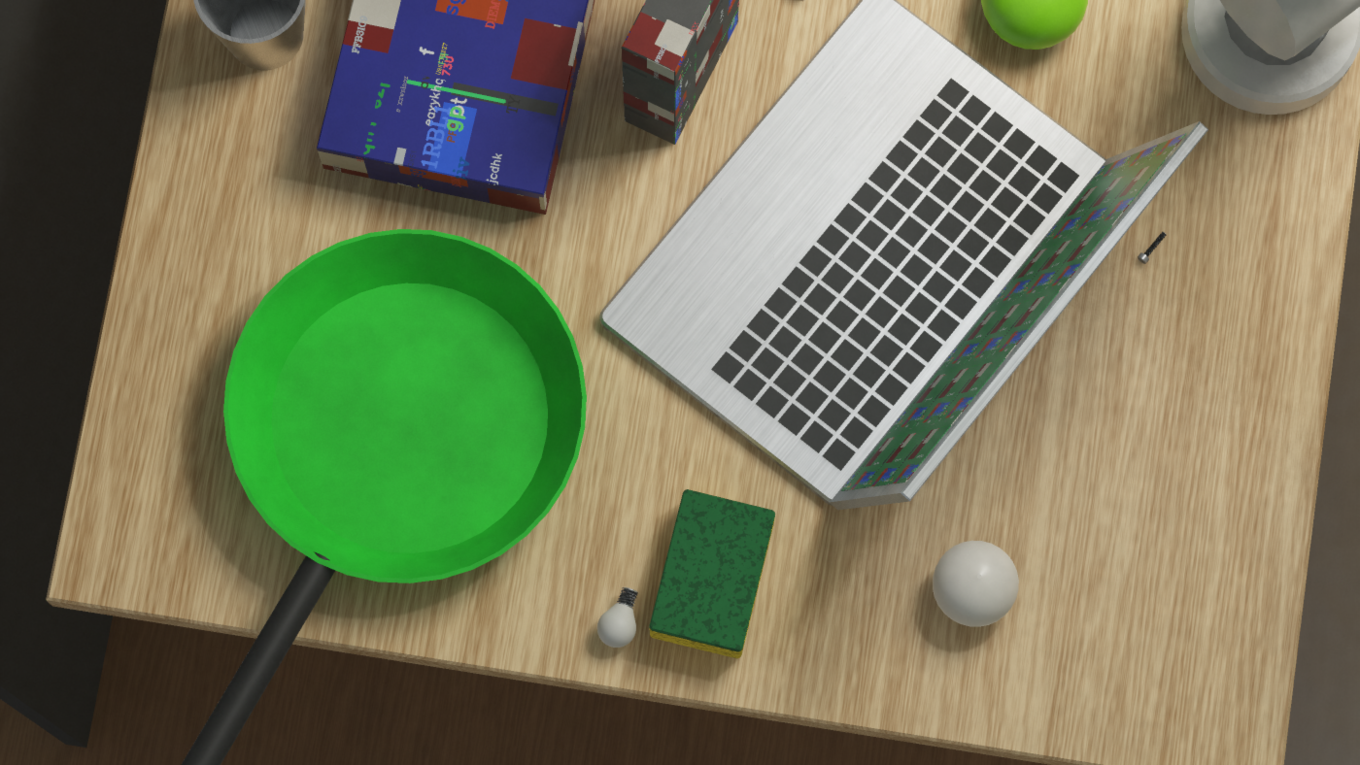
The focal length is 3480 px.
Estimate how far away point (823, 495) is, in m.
2.322
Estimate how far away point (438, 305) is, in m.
2.357
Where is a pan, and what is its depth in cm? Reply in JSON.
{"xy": [394, 424], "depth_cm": 233.9}
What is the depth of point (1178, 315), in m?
2.361
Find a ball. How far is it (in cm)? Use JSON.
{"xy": [975, 583], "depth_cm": 226.3}
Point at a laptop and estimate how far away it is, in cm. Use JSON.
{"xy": [880, 257], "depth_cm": 235.7}
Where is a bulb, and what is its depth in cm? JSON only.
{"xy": [619, 620], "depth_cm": 228.8}
